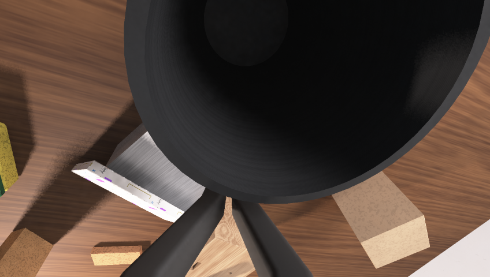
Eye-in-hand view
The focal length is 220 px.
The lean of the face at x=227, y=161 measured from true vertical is 1°.
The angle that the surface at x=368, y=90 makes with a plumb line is 3°.
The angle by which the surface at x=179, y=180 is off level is 0°.
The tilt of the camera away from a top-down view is 35°.
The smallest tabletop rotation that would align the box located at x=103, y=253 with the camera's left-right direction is 10°.
